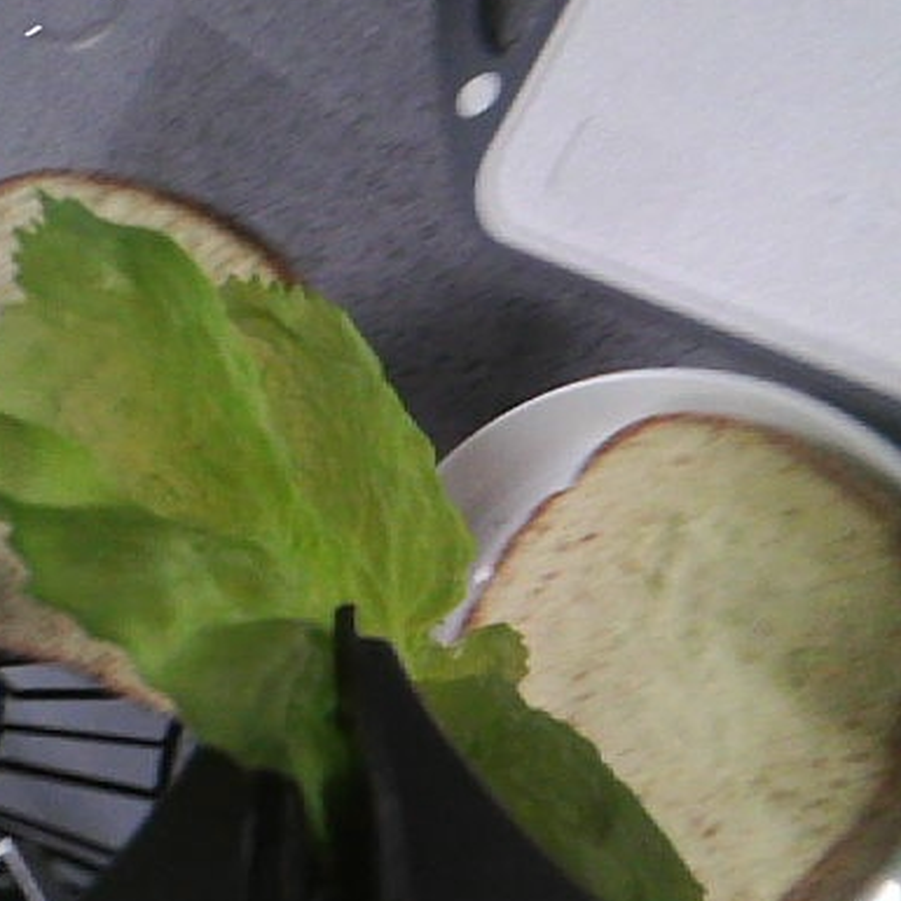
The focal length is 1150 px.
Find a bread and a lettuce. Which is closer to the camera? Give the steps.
Bread: at (738, 611), depth ≈ 26.3 cm
Lettuce: at (202, 462), depth ≈ 10.8 cm
Comparison: 10.8 < 26.3
Answer: lettuce
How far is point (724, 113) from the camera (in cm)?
32.9
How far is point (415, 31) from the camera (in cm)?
44.5
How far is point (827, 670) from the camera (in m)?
0.244
